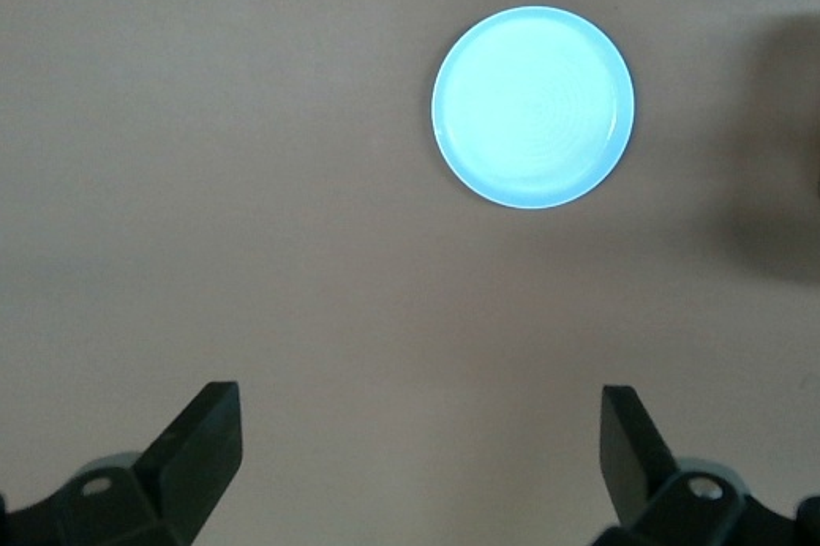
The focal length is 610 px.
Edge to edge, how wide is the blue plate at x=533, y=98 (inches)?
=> My estimate is 7.4 inches.
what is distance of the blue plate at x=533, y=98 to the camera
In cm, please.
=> 58.1 centimeters, roughly.
